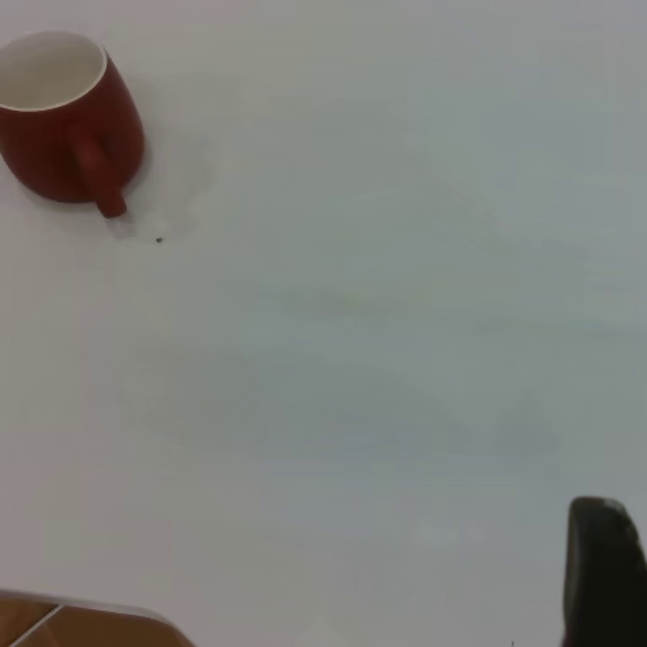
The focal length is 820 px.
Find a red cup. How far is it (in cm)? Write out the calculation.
Position in the image: (70, 121)
Opposite edges: (72, 34), (72, 201)
Size in the image = 201 - 34 = 167 px
Physical size ≈ 10.7 cm
Distance = focal length * physical size / size in the image = 820 * 10.7 / 167 = 52.5 cm
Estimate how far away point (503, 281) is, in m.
0.55
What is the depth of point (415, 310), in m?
0.53
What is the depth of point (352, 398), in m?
0.50
